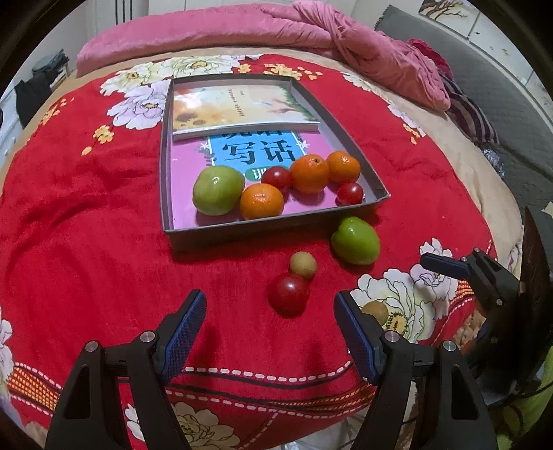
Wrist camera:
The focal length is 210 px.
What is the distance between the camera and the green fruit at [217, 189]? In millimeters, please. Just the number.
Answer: 161
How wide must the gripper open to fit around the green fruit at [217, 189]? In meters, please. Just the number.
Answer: 0.039
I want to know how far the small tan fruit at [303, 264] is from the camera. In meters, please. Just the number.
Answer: 0.177
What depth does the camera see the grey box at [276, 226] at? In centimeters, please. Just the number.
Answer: 18.0
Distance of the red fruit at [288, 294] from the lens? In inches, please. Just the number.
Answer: 6.4
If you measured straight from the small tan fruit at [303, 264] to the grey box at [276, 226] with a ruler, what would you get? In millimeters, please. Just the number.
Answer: 40
